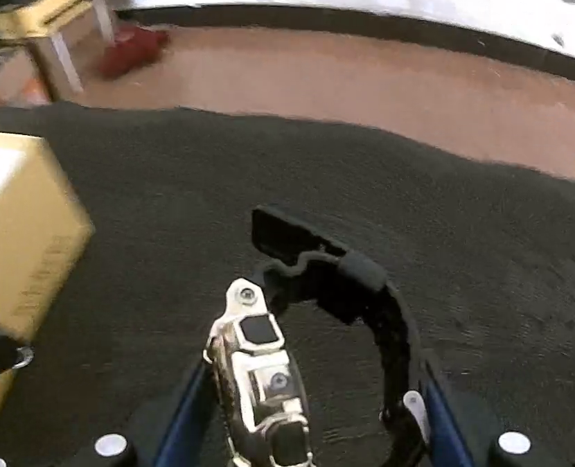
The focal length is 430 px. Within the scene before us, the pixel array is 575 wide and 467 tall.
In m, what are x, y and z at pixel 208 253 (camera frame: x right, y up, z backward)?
(-0.060, -0.015, -0.322)

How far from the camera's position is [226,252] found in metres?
0.321

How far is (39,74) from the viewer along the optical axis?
1.153 meters

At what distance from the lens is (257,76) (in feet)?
4.184

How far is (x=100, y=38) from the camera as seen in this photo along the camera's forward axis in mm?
1325

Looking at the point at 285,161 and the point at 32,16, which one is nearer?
the point at 285,161

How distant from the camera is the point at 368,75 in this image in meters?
1.249

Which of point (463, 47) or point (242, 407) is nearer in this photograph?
point (242, 407)

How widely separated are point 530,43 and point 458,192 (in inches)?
49.90

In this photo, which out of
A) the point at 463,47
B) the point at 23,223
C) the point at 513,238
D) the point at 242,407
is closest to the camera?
the point at 242,407

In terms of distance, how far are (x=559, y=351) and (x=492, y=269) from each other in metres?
0.082

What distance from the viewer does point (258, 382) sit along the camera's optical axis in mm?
87

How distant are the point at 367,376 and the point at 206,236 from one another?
16.3 cm

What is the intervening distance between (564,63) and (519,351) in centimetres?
143.0

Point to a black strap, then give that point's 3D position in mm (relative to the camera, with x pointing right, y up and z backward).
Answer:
(268, 391), at (-4, -33, -86)

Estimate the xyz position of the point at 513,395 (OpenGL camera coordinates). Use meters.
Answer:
(0.149, -0.106, -0.237)

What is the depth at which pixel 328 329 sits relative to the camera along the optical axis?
0.279 metres

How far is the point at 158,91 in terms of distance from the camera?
1.273 metres
